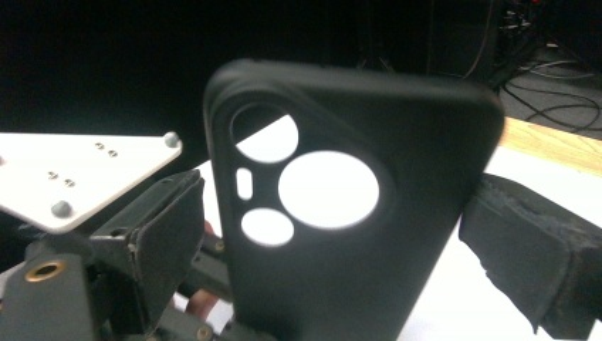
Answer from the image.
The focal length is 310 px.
| pixel (176,66) depth estimate | 99cm |
| pixel (212,280) depth estimate | 17cm |
| pixel (509,88) z distance from camera | 158cm |
